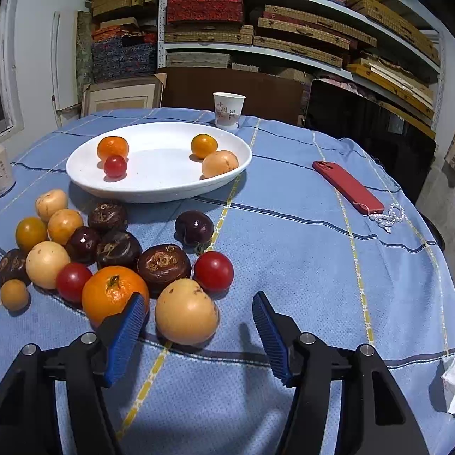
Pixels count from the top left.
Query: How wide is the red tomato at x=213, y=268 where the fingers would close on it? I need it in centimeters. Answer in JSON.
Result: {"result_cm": 2.8}
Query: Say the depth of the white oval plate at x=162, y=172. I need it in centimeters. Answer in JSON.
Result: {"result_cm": 27.6}
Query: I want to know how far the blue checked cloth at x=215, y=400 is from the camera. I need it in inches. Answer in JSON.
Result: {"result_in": 4.1}
